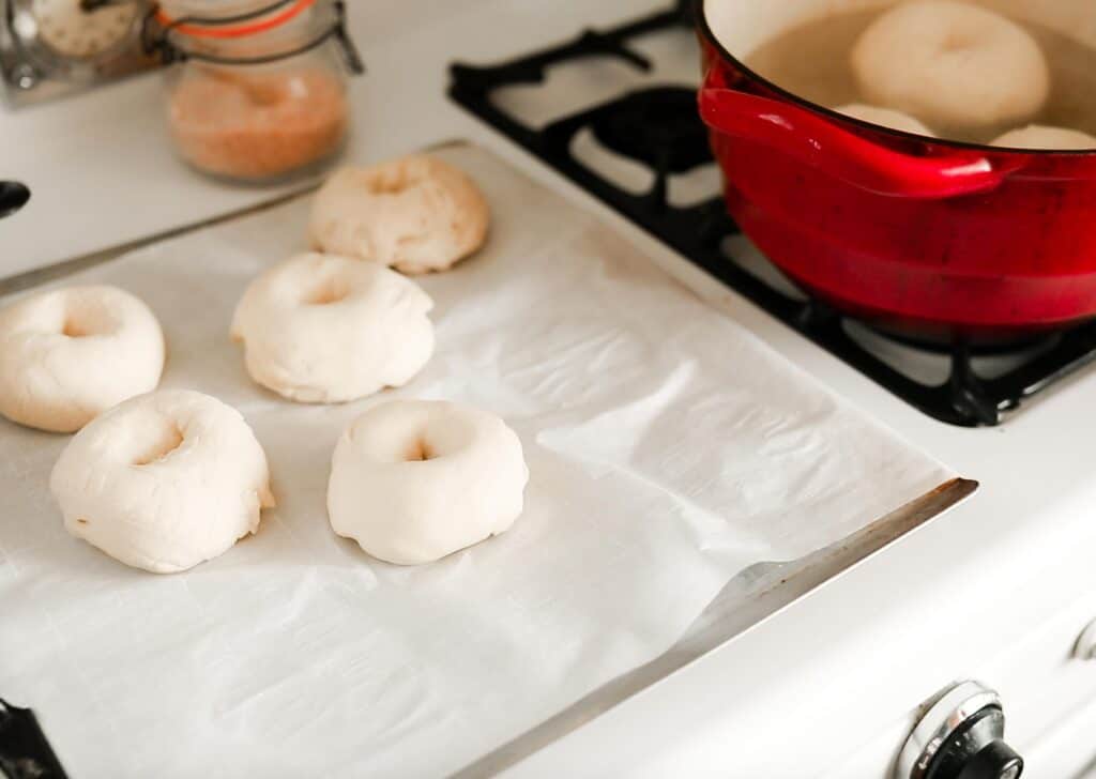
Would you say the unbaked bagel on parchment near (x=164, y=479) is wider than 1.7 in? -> Yes
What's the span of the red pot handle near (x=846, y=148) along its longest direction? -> 5 in
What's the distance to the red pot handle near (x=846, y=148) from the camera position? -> 30 in
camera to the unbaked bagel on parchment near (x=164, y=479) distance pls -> 31 in
